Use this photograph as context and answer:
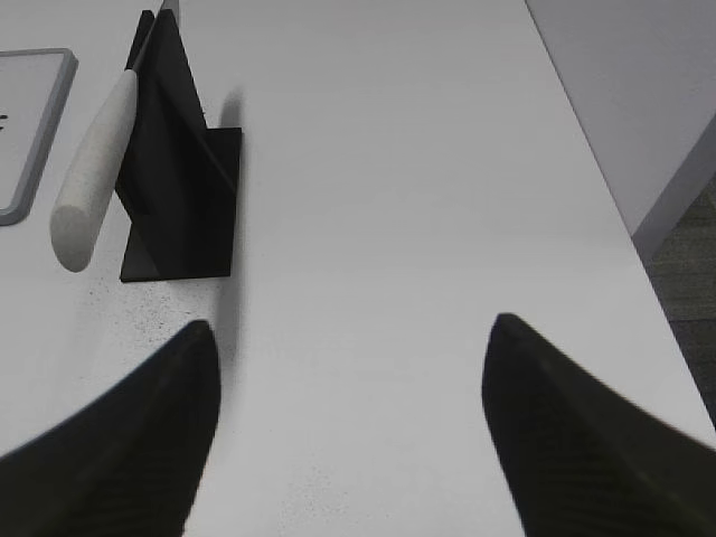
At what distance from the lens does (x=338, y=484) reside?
1.039 ft

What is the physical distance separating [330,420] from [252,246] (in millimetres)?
147

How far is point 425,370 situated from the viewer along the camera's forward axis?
356mm

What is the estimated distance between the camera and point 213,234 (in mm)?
417

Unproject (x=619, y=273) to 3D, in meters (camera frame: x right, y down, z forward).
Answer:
(0.187, 0.018, 0.400)

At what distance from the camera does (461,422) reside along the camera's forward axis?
1.106 ft

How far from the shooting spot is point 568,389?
86mm

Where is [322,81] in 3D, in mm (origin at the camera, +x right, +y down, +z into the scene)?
(-36, -161, 530)

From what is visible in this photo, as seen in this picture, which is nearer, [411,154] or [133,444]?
[133,444]

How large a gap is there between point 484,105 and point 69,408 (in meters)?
0.408

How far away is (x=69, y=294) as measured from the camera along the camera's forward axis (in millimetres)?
392

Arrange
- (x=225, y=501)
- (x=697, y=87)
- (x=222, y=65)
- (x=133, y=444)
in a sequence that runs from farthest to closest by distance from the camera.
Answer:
(x=222, y=65), (x=697, y=87), (x=225, y=501), (x=133, y=444)

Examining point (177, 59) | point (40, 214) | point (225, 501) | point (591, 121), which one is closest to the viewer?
point (225, 501)

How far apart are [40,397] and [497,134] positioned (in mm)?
399

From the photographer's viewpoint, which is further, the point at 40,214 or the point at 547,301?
the point at 40,214

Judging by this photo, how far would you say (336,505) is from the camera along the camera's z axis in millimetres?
310

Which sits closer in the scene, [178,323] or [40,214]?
[178,323]

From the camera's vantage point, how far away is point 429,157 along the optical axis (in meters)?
0.469

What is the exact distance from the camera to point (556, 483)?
0.086m

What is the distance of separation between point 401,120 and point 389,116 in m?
0.011

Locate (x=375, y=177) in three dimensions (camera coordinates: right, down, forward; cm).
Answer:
(1.2, -5.9, 45.6)

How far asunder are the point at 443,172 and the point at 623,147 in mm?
139

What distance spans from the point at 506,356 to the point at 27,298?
15.26 inches
